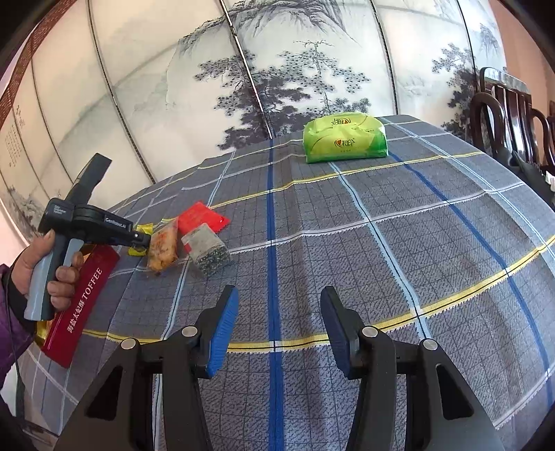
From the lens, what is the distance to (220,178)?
1.336ft

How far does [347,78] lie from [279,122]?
0.286 meters

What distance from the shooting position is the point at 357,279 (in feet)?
0.519

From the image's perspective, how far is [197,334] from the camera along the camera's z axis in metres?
0.073

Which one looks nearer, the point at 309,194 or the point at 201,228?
the point at 201,228

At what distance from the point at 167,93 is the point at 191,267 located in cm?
64.9

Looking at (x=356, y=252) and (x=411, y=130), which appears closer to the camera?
(x=356, y=252)

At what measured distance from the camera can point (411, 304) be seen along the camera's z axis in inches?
4.92

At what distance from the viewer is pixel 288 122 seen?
625mm

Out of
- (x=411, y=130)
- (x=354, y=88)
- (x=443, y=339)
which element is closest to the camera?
(x=443, y=339)

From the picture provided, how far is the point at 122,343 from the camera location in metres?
0.058

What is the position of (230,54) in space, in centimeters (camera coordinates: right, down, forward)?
(-14.7, -54.6, 46.0)

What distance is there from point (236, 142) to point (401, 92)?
0.644 metres

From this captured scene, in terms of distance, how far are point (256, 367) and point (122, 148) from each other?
2.943ft

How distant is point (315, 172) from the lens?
0.308 m

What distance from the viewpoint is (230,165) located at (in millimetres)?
457

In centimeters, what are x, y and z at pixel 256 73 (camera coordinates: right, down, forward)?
(-6.8, -49.2, 50.7)

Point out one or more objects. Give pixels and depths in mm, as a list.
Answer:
- painted folding screen (278,69): 508 mm
- green packet (345,141): 290 mm
